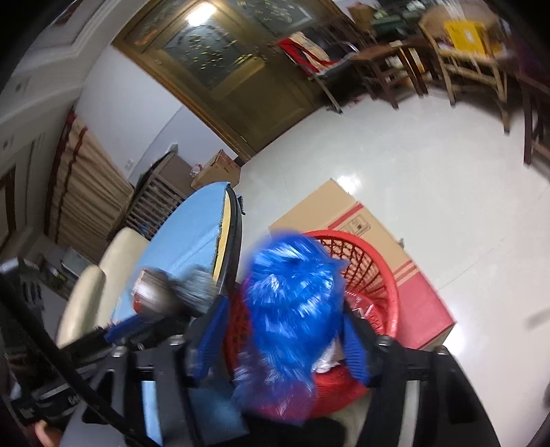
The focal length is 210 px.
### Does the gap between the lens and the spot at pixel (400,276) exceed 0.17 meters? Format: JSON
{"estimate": true}

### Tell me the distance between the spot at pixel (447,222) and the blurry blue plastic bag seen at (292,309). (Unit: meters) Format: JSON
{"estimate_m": 0.869}

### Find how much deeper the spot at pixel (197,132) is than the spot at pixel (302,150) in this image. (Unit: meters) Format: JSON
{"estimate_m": 0.451}

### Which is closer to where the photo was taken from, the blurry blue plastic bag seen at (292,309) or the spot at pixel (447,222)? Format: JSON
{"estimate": "blurry blue plastic bag seen at (292,309)"}

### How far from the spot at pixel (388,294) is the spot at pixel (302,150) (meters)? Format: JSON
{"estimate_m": 1.810}

